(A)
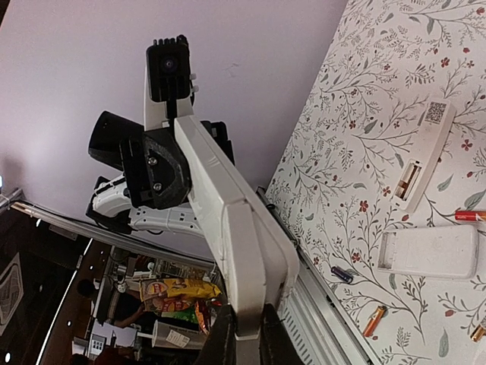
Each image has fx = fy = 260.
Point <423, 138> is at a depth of 26.3 centimetres.
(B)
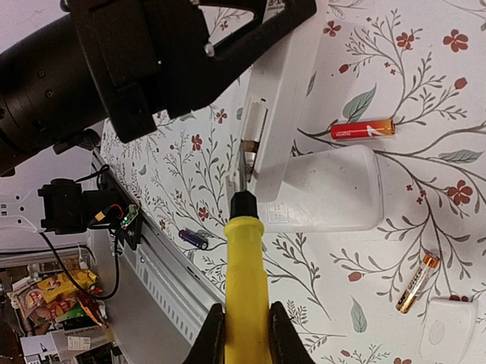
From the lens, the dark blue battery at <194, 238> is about 27.3 centimetres away.
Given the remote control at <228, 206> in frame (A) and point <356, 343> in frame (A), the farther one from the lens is point <356, 343> in frame (A).
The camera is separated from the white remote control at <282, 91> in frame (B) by 12.6 centimetres.
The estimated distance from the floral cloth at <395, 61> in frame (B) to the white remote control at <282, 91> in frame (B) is 8.8 centimetres.
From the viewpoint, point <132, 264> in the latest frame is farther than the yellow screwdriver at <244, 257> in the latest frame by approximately 31.4 centimetres.
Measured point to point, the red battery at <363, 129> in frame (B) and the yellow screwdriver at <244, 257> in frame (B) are 11.0 centimetres apart.
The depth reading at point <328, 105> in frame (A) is 53.7 centimetres.
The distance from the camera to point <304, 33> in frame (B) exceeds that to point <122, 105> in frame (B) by 4.2 centimetres.
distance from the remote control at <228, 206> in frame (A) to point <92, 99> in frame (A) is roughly 65.7 centimetres
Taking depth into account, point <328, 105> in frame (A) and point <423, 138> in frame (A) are 29.8 centimetres apart.
